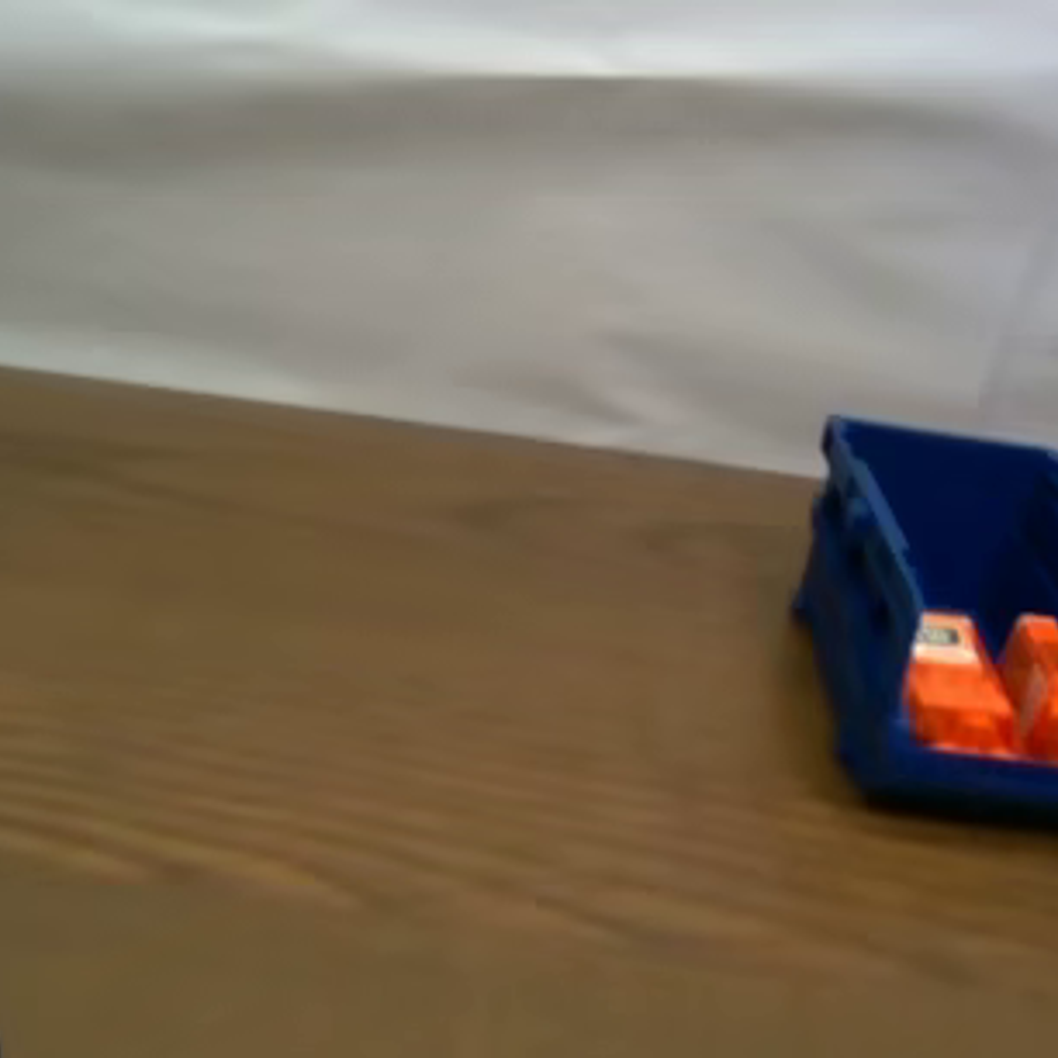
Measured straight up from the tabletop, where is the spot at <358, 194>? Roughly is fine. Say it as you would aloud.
four inches
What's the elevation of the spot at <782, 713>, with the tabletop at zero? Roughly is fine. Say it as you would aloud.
zero inches
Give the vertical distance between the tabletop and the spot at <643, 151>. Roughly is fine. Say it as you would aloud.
six inches
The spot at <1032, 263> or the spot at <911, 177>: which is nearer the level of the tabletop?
the spot at <1032, 263>
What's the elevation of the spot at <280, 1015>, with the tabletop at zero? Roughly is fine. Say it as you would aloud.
zero inches
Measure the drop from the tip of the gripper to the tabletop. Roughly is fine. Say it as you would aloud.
six inches
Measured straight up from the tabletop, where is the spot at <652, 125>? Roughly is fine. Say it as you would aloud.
six inches
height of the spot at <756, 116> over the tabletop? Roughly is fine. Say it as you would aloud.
seven inches
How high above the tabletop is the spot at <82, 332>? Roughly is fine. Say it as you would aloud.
one inch
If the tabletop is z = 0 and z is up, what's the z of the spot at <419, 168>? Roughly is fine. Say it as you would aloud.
five inches
